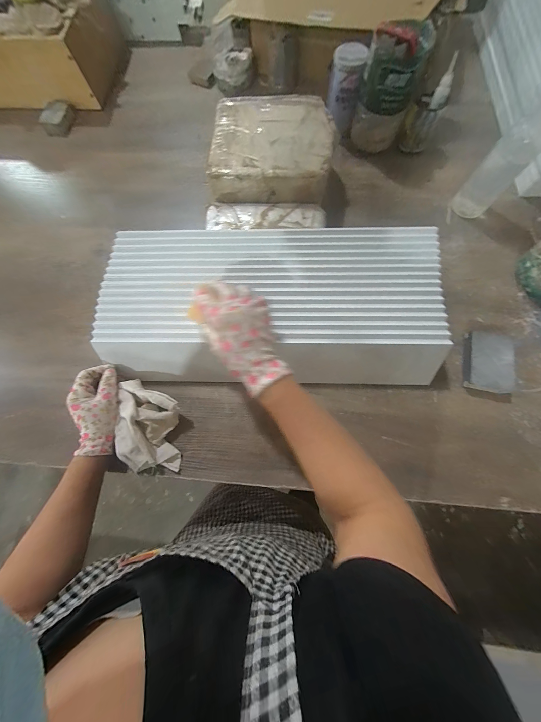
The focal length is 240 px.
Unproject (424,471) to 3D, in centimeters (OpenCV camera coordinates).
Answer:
(24.8, 17.8, 39.1)

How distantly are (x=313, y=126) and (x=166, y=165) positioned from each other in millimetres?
352

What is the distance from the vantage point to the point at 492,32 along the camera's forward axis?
610 mm

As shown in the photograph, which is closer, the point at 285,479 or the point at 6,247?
the point at 285,479

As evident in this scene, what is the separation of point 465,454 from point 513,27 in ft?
3.217

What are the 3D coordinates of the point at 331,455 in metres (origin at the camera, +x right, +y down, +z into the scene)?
(0.067, 0.104, 0.268)

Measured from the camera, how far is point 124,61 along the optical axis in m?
0.637

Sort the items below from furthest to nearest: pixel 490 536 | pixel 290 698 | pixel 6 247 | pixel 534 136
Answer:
pixel 490 536, pixel 6 247, pixel 534 136, pixel 290 698

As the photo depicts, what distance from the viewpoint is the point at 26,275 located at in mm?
522

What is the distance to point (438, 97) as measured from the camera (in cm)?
47.6

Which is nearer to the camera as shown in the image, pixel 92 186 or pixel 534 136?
pixel 534 136

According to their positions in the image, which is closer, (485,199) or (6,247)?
(485,199)

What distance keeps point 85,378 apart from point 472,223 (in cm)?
79.1

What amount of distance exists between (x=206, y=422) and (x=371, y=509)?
287mm

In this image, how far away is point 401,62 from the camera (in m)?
0.410

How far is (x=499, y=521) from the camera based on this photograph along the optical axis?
1137mm

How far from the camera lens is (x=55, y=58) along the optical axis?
533 mm

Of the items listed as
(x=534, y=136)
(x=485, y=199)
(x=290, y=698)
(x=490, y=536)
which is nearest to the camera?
(x=290, y=698)

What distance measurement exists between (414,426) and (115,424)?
49.5 centimetres

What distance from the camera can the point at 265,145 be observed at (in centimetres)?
44.1

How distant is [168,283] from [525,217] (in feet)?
2.370

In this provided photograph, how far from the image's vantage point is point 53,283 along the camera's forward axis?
514 mm

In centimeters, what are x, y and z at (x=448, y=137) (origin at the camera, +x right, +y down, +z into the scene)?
(41.2, -51.7, 56.2)
